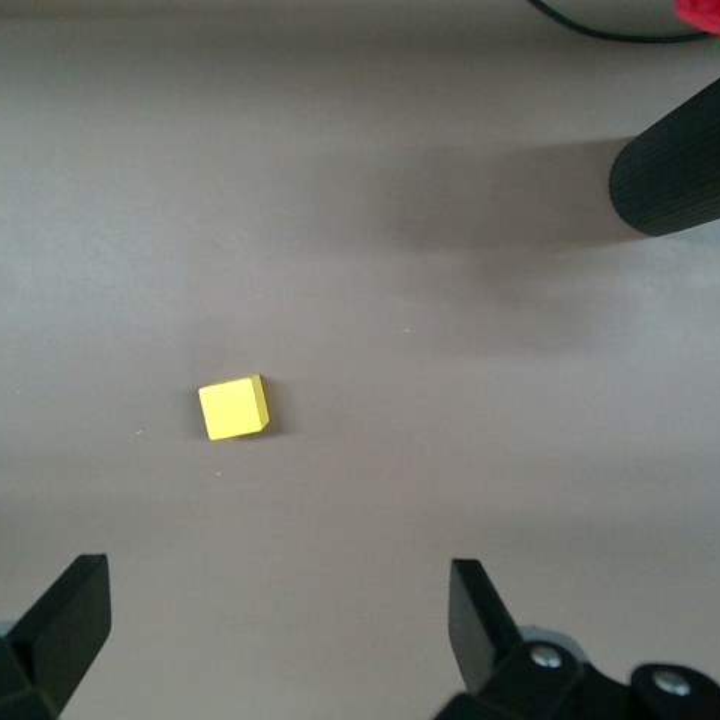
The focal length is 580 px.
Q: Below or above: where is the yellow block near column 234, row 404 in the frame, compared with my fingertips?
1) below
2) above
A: 2
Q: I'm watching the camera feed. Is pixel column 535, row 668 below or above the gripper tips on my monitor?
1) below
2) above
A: 1
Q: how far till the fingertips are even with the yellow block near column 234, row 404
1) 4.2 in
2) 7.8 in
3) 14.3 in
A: 3
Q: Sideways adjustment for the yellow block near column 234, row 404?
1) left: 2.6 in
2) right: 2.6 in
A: 1
